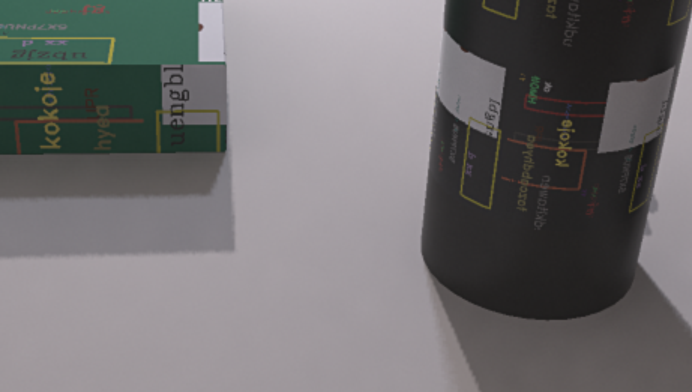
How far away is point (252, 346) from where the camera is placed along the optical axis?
0.398m

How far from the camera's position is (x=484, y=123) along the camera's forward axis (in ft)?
1.271

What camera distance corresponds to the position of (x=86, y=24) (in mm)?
519

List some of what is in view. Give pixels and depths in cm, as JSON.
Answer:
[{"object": "box", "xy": [6, 45], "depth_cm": 49.5}]

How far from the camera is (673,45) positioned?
0.374 m

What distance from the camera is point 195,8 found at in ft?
1.784

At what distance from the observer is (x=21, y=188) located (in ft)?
1.570

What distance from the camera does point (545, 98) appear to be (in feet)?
1.217

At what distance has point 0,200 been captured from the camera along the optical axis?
0.470 m

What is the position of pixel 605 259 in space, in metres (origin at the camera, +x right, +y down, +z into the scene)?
(0.096, 0.023, 0.410)
